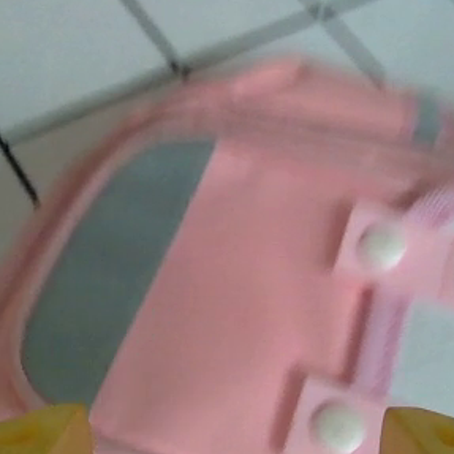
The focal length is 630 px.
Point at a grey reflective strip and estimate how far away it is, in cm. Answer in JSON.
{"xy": [98, 282], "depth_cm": 19.7}
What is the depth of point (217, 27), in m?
0.347
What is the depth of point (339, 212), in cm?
22.5
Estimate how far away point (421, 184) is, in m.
0.227
